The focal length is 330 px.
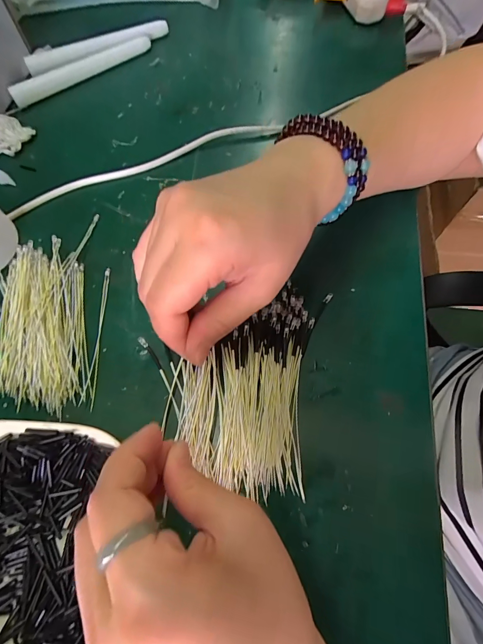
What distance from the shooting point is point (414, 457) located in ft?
0.637

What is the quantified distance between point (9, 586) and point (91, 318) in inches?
6.59

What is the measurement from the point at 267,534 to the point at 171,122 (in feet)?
1.157

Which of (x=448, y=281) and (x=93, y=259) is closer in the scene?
(x=93, y=259)

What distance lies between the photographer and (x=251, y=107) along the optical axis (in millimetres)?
338

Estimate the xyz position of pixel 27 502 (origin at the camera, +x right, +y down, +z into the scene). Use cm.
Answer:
(-12.6, 10.7, 18.1)

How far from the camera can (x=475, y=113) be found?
0.238 metres

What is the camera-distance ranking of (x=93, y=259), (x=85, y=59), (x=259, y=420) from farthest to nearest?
(x=85, y=59)
(x=93, y=259)
(x=259, y=420)

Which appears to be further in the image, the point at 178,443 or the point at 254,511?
the point at 178,443

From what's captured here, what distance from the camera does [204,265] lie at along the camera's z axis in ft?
0.444

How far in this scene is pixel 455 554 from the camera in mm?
283

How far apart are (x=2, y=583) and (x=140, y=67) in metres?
0.456

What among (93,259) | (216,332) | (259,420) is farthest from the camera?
(93,259)

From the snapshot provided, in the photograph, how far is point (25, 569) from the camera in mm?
169

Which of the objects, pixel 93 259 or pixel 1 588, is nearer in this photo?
pixel 1 588

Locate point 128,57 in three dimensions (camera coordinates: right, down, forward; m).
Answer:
(-0.120, -0.277, 0.371)

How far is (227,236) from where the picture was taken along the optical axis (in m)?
0.133

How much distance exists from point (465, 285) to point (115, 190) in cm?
41.4

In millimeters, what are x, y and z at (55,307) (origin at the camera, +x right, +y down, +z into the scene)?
(-136, -9, 238)

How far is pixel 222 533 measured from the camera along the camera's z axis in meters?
0.117

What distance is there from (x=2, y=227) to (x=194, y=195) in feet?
0.663

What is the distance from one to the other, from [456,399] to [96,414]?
1.072 feet

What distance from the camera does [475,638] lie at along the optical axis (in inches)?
10.44
